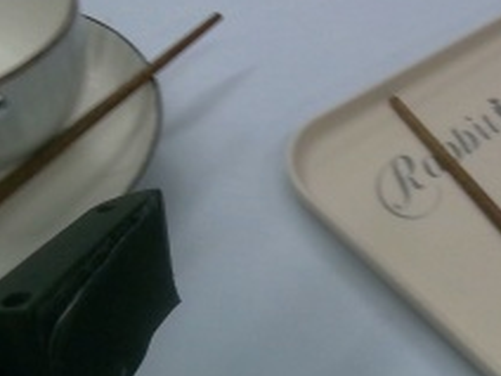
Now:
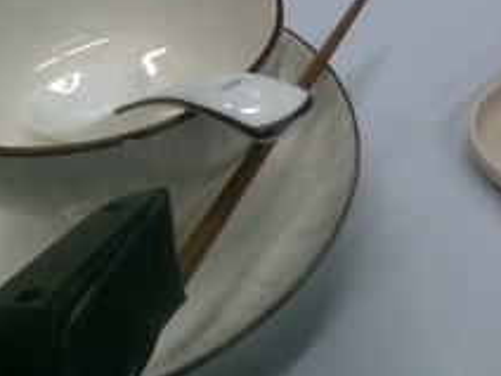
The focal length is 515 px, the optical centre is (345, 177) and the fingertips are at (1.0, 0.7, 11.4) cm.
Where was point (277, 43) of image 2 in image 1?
[66, 48]
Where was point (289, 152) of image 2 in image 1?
[111, 157]
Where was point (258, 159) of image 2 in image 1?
[42, 159]
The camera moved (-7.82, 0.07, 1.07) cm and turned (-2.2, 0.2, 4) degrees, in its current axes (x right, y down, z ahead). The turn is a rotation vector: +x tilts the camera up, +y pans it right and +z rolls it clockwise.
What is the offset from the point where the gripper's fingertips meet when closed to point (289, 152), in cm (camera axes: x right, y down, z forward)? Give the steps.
In image 1: (111, 157)
Lens distortion: small
Corrected for the turn = (111, 157) rotated by (2.2, -0.2, -4) degrees = (107, 154)
Shift in x = 107 − 289 = -182 px
Pixels from centre = 107 − 345 = -238 px
Depth = (focal length × move right − pixels from centre × move ahead) / shift = (515 × (-7.82) − (-238) × 1.07) / (-182) = (-4027.3 − (-254.66)) / (-182) = -3772.64 / (-182) = 20.7 cm
Right of the camera = (x − centre x) × depth / focal length = (289 − 345) × 20.7 / 515 = -2.3 cm
Down from the camera = (y − centre y) × depth / focal length = (152 − 177) × 20.7 / 515 = -1.0 cm
Offset = (right, down, depth) − fingertips = (-2.3, -1.0, 20.7) − (1.0, 0.7, 11.4) = (-3.3, -1.7, 9.3) cm
If I closed now, would that point be between the fingertips? no
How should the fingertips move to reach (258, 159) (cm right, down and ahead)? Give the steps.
In image 1: (42, 159)
Lens distortion: small
Corrected for the turn = (42, 159) rotated by (2.2, -0.2, -4) degrees = (38, 160)
Shift in x = 38 − 258 = -220 px
Pixels from centre = 38 − 345 = -307 px
Depth = (focal length × move right − pixels from centre × move ahead) / shift = (515 × (-7.82) − (-307) × 1.07) / (-220) = (-4027.3 − (-328.49)) / (-220) = -3698.81 / (-220) = 16.8 cm
Right of the camera = (x − centre x) × depth / focal length = (258 − 345) × 16.8 / 515 = -2.8 cm
Down from the camera = (y − centre y) × depth / focal length = (159 − 177) × 16.8 / 515 = -0.6 cm
Offset = (right, down, depth) − fingertips = (-2.8, -0.6, 16.8) − (1.0, 0.7, 11.4) = (-3.8, -1.3, 5.4) cm
If I closed now, would that point be between the fingertips? no
